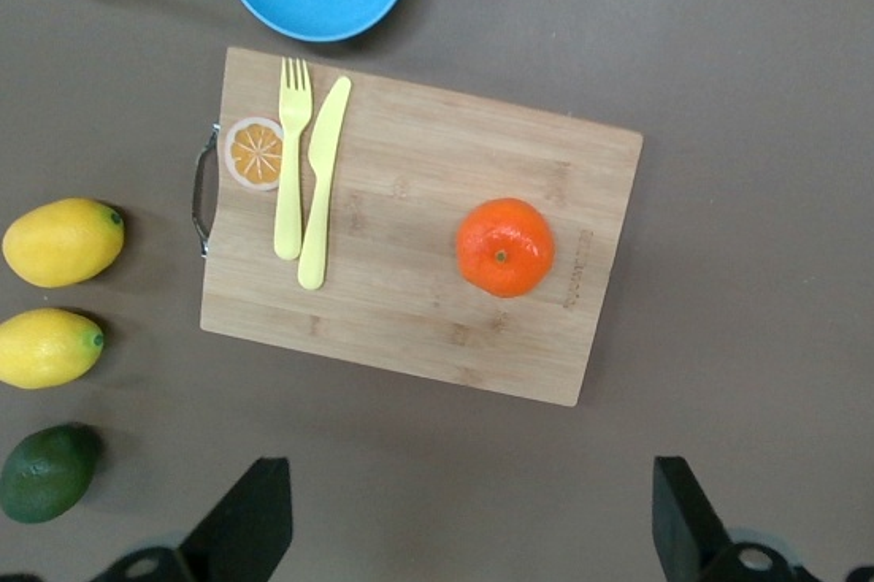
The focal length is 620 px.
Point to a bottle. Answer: bottle not found
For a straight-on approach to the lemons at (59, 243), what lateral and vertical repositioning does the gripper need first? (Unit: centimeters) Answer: left: 32.9 cm, up: 3.3 cm
